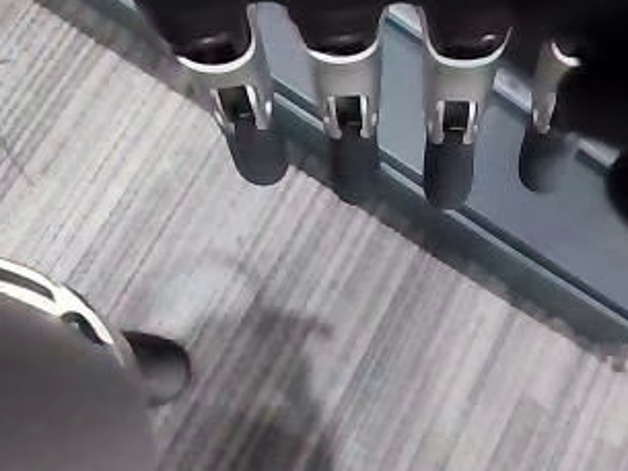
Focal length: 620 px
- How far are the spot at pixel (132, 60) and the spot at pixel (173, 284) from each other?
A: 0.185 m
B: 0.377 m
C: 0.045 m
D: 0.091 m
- A
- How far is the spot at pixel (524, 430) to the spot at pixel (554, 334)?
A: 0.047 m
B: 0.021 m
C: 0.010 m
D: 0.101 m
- D
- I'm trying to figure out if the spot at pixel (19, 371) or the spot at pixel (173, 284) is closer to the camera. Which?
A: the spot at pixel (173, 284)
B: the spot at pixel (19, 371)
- B
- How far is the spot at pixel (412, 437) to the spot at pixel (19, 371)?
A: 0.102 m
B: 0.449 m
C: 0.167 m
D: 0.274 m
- B
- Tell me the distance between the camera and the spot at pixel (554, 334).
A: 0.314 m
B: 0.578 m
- B
